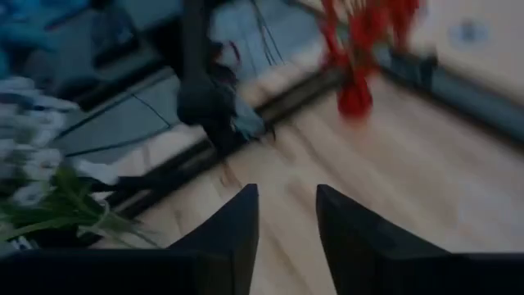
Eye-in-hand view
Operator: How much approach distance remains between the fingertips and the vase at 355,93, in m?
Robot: Estimated 0.413 meters.
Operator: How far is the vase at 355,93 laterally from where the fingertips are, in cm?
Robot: Around 16.2 centimeters to the right.
